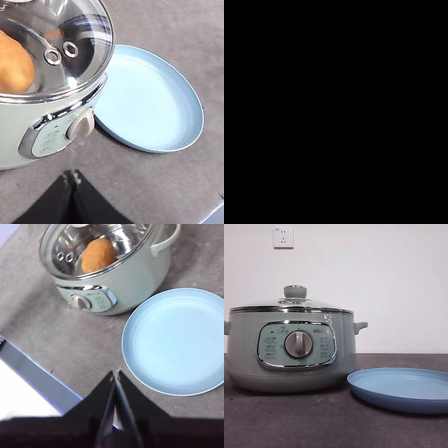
> Depth comparison between the plate seen at column 148, row 101 and pixel column 102, row 142: which is farther?
plate seen at column 148, row 101
> Depth comparison between pixel column 7, row 58 and pixel column 171, row 194: which is farther?
pixel column 171, row 194
> Depth comparison between pixel column 113, row 120 and pixel column 133, row 63: which is farther?
pixel column 133, row 63
> Can you tell how far pixel column 71, row 175 is from the camera in centimeters? Number only.
12.3
